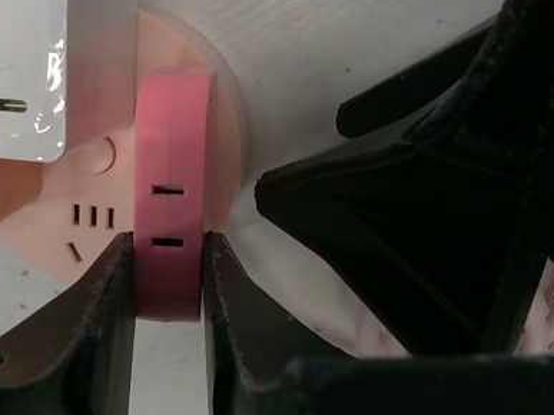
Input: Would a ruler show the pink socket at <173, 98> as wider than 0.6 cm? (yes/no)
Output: Yes.
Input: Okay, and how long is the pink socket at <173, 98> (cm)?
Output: About 6 cm.
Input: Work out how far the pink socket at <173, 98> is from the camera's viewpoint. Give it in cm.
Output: Maybe 13 cm.
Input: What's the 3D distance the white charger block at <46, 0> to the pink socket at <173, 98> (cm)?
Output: approx 4 cm
